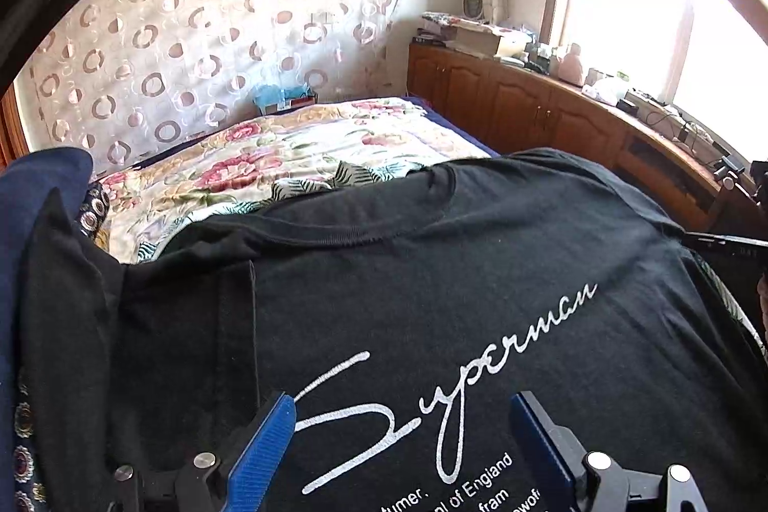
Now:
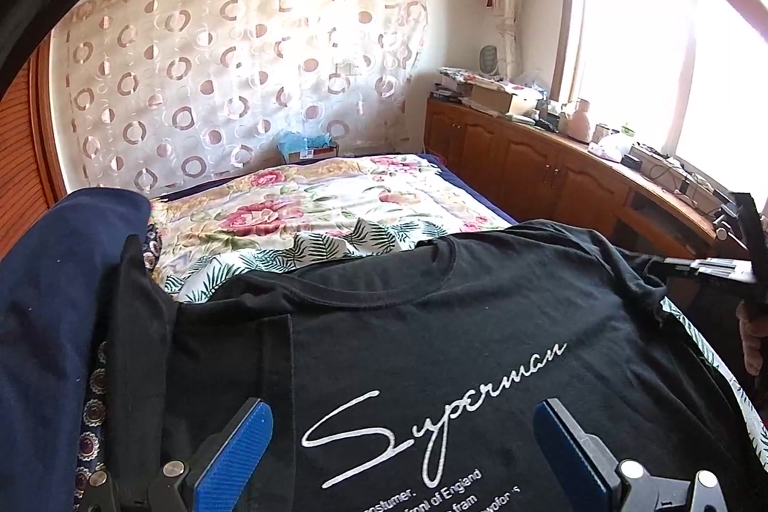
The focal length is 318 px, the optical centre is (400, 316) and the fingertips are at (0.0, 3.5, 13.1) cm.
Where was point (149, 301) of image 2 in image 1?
[78, 267]
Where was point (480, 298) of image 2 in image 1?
[490, 229]
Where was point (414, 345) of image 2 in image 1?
[413, 288]
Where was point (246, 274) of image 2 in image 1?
[204, 221]
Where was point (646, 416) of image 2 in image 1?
[686, 373]
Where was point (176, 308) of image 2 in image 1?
[122, 271]
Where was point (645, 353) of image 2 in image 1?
[677, 300]
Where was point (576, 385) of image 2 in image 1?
[612, 334]
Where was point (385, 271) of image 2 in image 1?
[370, 200]
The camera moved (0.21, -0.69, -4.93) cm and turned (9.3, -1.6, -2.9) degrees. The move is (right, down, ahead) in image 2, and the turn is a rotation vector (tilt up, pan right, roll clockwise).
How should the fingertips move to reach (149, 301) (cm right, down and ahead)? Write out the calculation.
Match in image 1: (78, 267)
Lens distortion: too large to triangulate
Depth by eye ~ 14.5 cm
Right of the camera ~ -15.0 cm
Down from the camera ~ -0.9 cm
Offset = (right, down, depth) - fingertips = (-15.0, -0.9, 14.5) - (0.0, 3.5, 13.1) = (-15.0, -4.4, 1.4) cm
Is that point where the fingertips would close? no
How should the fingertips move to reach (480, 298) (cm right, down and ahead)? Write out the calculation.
Match in image 1: (490, 229)
Lens distortion: too large to triangulate
Depth by eye ~ 24.7 cm
Right of the camera = (x - centre x) * depth / focal length = (480 - 400) * 24.7 / 318 = 6.2 cm
Down from the camera = (y - centre y) * depth / focal length = (298 - 316) * 24.7 / 318 = -1.4 cm
Offset = (right, down, depth) - fingertips = (6.2, -1.4, 24.7) - (0.0, 3.5, 13.1) = (6.2, -4.9, 11.6) cm
Is that point where the fingertips would close? no
